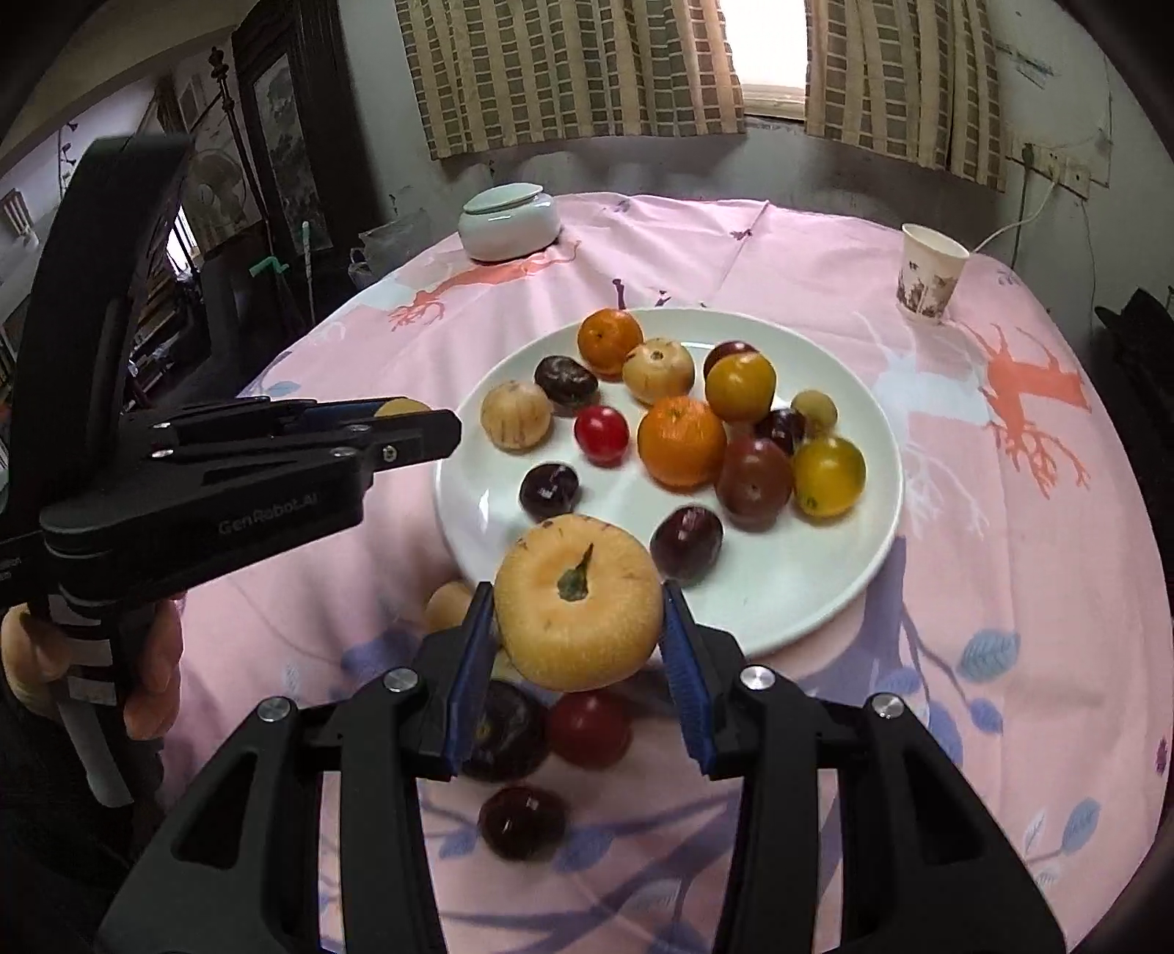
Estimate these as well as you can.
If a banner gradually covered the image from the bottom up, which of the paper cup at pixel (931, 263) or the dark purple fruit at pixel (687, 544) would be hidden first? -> the dark purple fruit
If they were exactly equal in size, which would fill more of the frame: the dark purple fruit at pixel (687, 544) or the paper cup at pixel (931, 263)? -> the dark purple fruit
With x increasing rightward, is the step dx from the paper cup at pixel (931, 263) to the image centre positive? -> no
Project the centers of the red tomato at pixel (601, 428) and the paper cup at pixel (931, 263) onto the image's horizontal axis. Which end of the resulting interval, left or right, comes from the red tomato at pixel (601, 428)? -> left
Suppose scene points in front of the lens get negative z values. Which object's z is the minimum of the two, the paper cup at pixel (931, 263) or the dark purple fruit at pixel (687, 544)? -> the paper cup
